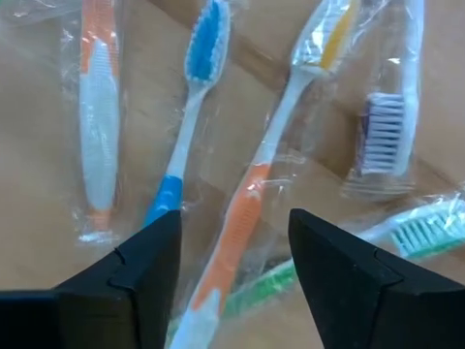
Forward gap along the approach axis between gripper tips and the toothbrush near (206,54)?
21 millimetres
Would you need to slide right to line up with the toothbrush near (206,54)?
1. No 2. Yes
1.
